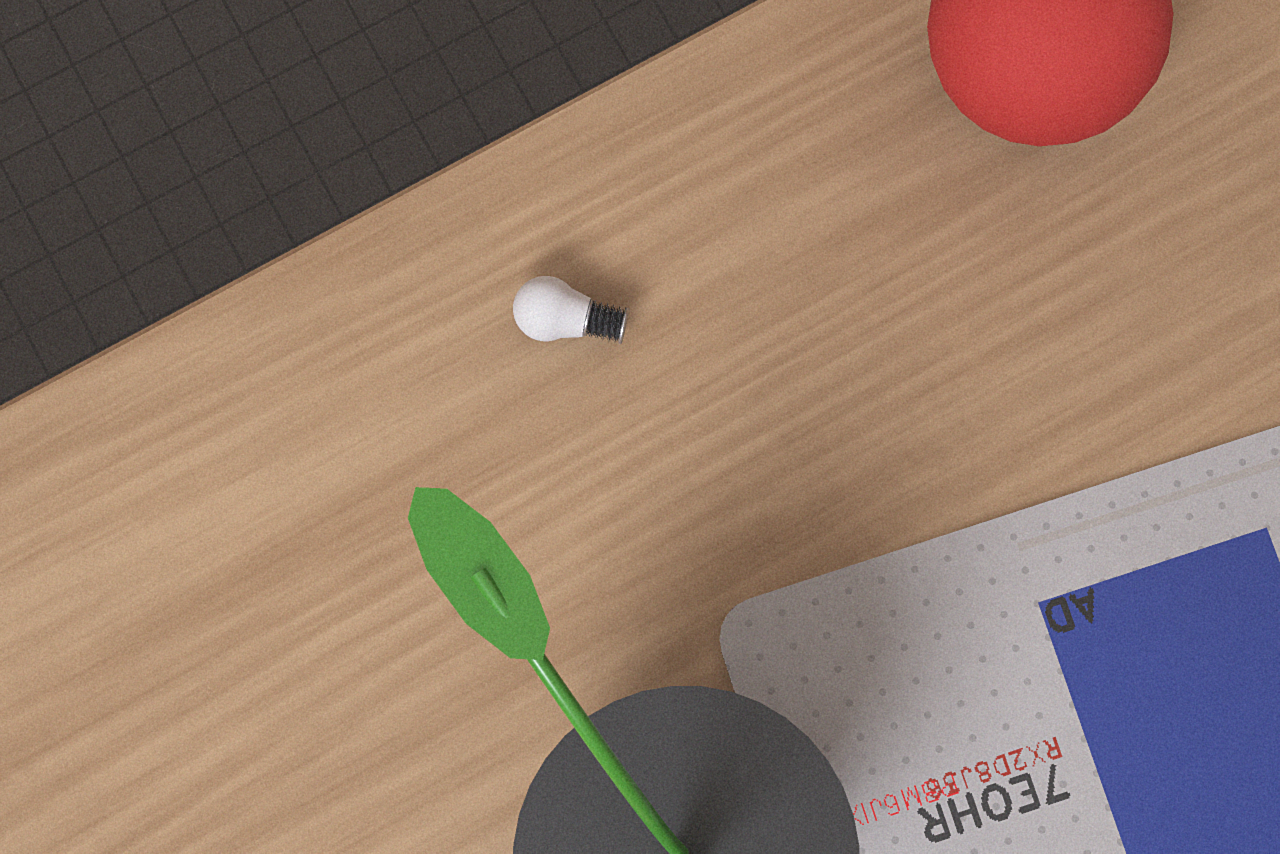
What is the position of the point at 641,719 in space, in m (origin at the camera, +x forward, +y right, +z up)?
(0.479, 0.000, -0.075)

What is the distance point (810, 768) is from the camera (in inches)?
18.79

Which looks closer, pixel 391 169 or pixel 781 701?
pixel 781 701

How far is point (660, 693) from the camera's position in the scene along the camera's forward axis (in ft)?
1.574

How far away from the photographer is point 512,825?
555mm

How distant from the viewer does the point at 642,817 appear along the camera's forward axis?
0.429 metres

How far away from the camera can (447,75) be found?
4.672ft

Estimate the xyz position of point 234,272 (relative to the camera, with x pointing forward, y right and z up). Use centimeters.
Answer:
(140.2, -30.4, 11.6)

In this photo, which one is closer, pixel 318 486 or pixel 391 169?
pixel 318 486

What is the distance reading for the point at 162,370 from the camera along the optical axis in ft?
1.880

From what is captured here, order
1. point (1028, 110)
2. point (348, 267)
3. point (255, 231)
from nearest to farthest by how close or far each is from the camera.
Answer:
point (1028, 110) → point (348, 267) → point (255, 231)

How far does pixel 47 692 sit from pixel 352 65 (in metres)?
0.936

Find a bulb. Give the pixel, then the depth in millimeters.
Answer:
[564, 312], 558 millimeters

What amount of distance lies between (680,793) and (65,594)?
20.8cm

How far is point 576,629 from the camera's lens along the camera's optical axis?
563 millimetres

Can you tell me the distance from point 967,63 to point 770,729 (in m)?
0.201

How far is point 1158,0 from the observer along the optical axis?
1.744 ft

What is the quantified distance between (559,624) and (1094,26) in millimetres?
232
